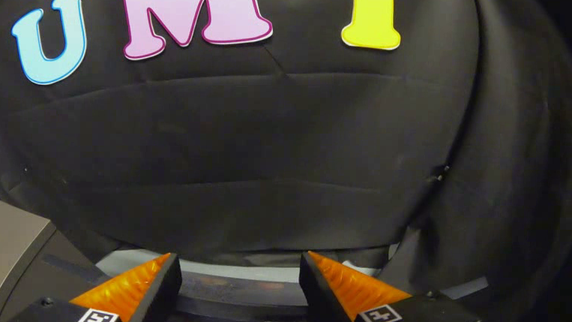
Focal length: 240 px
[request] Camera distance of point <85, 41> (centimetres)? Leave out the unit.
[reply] 38.4
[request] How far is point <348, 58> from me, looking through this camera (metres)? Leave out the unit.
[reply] 0.527
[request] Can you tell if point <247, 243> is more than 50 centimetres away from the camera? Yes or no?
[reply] yes
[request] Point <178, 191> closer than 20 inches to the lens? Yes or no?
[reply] no
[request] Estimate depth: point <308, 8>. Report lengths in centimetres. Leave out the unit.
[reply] 44.2
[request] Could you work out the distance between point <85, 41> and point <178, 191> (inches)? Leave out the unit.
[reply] 24.0
